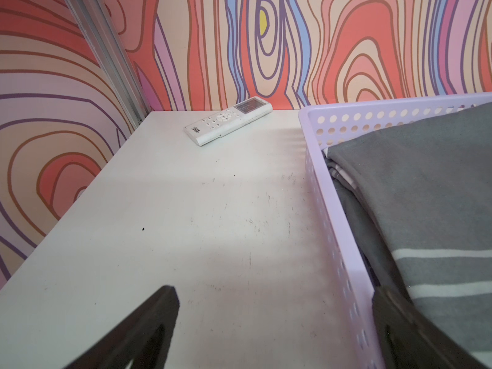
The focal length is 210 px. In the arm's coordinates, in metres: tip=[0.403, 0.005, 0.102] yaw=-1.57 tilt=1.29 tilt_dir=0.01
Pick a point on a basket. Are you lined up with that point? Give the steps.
Basket: at (333, 123)
Where the gripper would land if lowered straight down: (277, 345)
Gap right in the image ≈ 0.072 m
Gap up in the image ≈ 0.193 m
Image right, in the arm's axes = (cos(yaw), sin(yaw)) = (cos(-1.57), sin(-1.57)) = (0.001, -1.000)
Image up, in the arm's axes = (-sin(yaw), cos(yaw)) = (1.000, 0.001)
Move = gap right * image right + gap up * image up = 0.072 * (0.001, -1.000) + 0.193 * (1.000, 0.001) = (0.193, -0.072) m
Target = tip + move = (0.403, 0.005) + (0.193, -0.072) = (0.596, -0.067) m
Length of the move = sqrt(0.193^2 + (-0.072)^2) = 0.206 m
Lined up (within 0.02 m)? 0.206 >= 0.02, so no
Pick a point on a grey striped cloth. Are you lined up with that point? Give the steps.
Grey striped cloth: at (460, 180)
Where the gripper would land if lowered straight down: (277, 345)
Gap right in the image ≈ 0.173 m
Gap up in the image ≈ 0.105 m
Image right, in the arm's axes = (cos(yaw), sin(yaw)) = (cos(-1.57), sin(-1.57)) = (0.001, -1.000)
Image up, in the arm's axes = (-sin(yaw), cos(yaw)) = (1.000, 0.001)
Move = gap right * image right + gap up * image up = 0.173 * (0.001, -1.000) + 0.105 * (1.000, 0.001) = (0.105, -0.173) m
Target = tip + move = (0.403, 0.005) + (0.105, -0.173) = (0.508, -0.168) m
Length of the move = sqrt(0.105^2 + (-0.173)^2) = 0.202 m
Lined up (within 0.02 m)? 0.202 >= 0.02, so no
